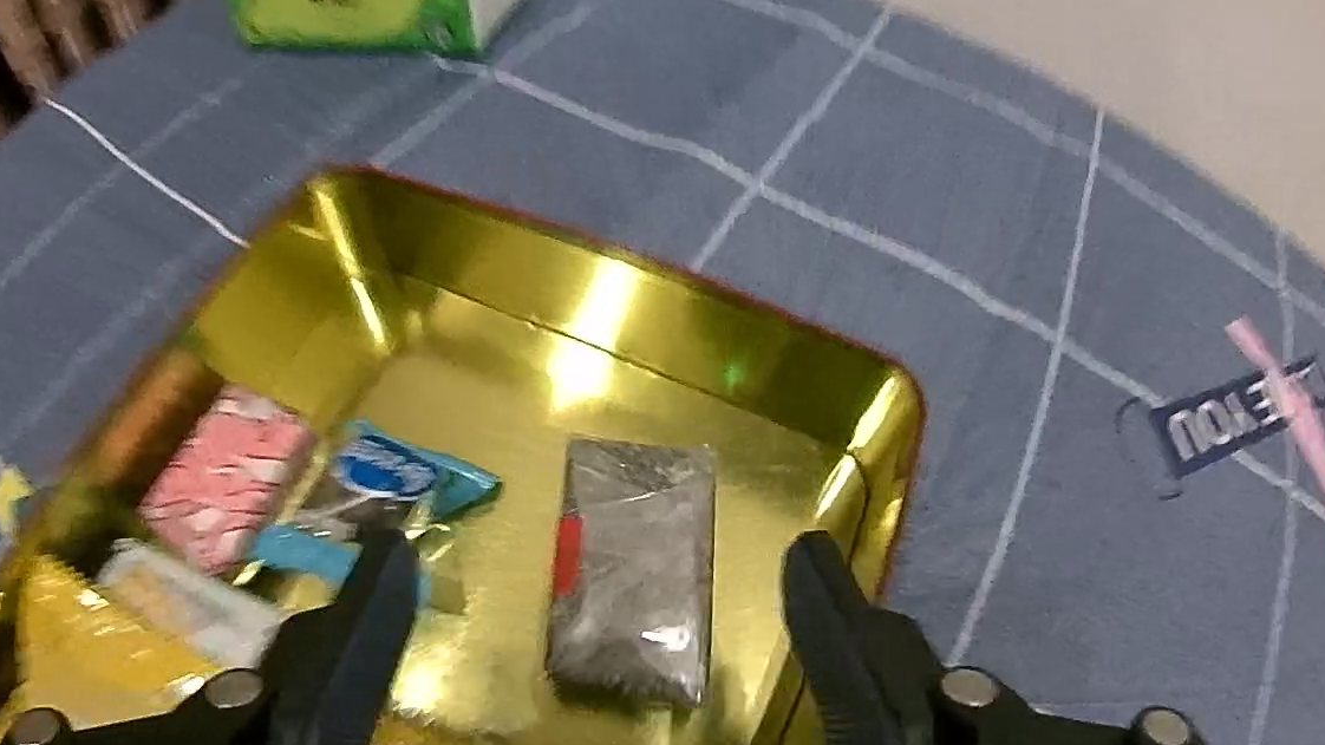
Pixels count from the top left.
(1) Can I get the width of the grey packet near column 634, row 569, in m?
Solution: Maybe 0.035 m.
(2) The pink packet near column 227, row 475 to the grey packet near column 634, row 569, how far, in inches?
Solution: Around 4.2 in.
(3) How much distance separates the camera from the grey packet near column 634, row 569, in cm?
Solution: Roughly 15.5 cm from the viewpoint.
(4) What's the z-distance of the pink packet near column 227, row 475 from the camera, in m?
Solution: Its depth is about 0.168 m.
